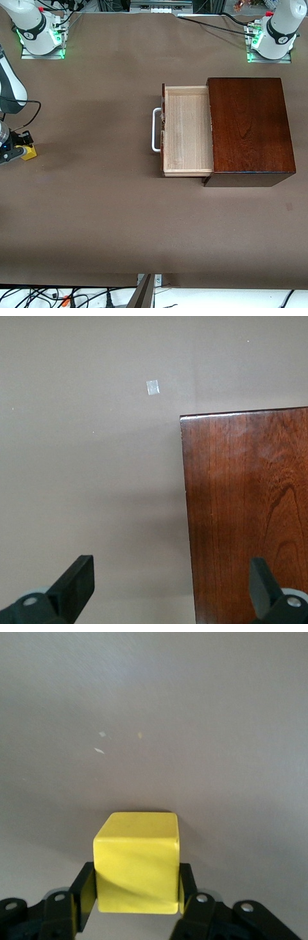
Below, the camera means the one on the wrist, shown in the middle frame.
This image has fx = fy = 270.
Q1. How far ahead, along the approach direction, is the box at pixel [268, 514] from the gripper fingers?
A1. Approx. 23.4 centimetres

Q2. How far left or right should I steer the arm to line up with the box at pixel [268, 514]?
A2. Right by 13.0 centimetres

